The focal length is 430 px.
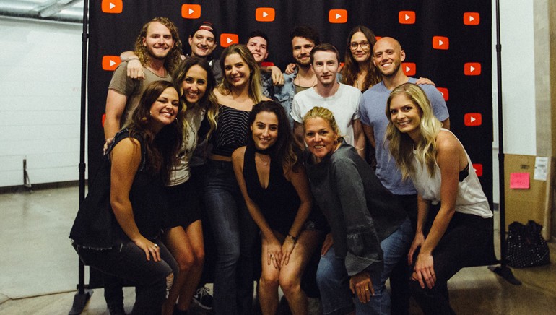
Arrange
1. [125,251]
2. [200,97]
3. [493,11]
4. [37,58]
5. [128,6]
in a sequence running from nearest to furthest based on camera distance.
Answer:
[125,251] → [200,97] → [128,6] → [493,11] → [37,58]

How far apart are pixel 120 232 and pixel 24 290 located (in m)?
1.52

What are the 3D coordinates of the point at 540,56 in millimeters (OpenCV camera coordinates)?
(2315, -888, 3766)

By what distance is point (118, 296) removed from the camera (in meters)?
2.44

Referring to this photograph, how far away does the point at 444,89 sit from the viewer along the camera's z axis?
119 inches

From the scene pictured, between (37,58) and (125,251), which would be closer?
(125,251)

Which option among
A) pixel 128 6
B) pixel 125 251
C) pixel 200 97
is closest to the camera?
pixel 125 251

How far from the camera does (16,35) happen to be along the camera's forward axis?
5.91 m

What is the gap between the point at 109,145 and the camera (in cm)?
192

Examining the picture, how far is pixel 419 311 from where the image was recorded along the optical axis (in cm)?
255

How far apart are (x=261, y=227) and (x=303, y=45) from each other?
1.18m

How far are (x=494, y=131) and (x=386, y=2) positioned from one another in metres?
2.25

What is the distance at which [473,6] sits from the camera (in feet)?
9.98

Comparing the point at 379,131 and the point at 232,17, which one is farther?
the point at 232,17

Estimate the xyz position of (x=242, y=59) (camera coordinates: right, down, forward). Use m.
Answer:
(-0.19, -0.53, 2.32)

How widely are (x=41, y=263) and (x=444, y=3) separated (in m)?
3.69

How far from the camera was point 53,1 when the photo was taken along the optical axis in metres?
5.62

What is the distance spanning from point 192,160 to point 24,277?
1.84m

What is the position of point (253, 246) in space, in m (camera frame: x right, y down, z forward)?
(-0.13, 0.48, 2.30)

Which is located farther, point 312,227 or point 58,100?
point 58,100

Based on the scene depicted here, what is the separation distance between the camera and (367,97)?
2387 millimetres

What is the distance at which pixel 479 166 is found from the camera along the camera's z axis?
3051 mm

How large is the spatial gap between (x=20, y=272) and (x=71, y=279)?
1.59ft
